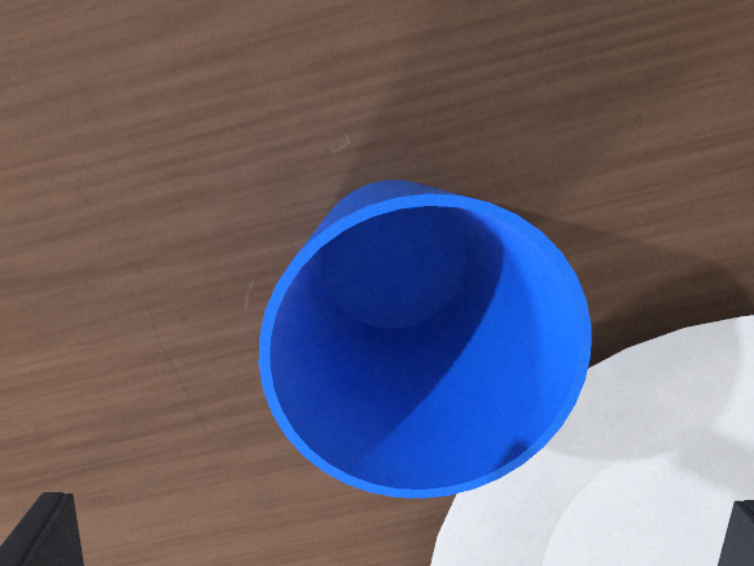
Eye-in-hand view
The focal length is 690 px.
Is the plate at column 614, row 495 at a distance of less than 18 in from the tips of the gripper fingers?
Yes.

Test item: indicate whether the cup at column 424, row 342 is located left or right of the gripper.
Right.

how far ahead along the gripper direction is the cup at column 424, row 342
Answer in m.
Roughly 0.156 m.

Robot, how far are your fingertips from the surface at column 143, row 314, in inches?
Roughly 7.7 in.

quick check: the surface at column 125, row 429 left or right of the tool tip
Left.

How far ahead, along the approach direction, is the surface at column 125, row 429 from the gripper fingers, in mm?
Roughly 171 mm.

